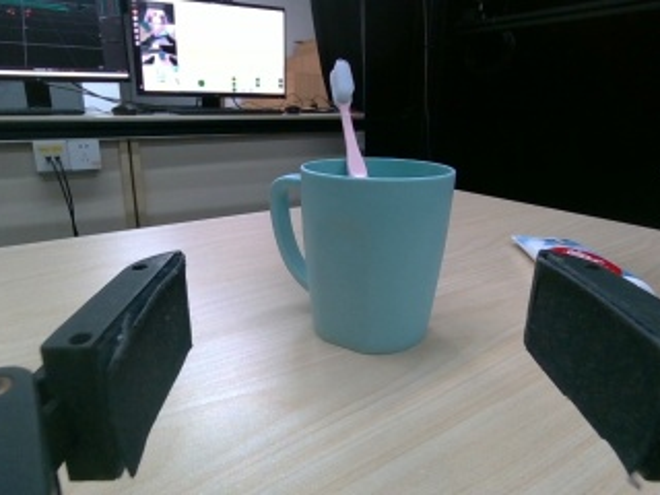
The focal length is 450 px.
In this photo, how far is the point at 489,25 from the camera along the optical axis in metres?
1.358

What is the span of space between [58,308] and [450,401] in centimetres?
26.0

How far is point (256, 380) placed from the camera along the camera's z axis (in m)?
0.228

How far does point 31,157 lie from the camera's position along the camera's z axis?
3.933 ft

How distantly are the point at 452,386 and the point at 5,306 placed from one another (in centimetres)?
29.7

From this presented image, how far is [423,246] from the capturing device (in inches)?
9.24

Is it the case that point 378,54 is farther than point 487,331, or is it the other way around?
point 378,54

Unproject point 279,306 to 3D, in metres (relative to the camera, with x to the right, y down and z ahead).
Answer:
(-0.036, 0.041, 0.313)

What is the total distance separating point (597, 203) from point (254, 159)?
109.2 cm

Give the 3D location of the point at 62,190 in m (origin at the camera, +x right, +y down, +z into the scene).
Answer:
(-0.773, -0.165, 1.263)

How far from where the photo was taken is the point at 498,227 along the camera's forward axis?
51.5 centimetres

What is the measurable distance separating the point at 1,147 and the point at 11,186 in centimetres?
10.6

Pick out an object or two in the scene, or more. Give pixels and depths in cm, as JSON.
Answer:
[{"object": "mug", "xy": [376, 252], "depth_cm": 22.9}]

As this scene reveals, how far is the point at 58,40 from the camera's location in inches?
57.73

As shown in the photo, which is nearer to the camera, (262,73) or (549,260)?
(549,260)

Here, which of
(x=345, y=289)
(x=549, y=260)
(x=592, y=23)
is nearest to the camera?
(x=549, y=260)

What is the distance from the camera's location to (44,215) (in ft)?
4.122

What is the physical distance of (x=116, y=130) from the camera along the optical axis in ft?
3.441
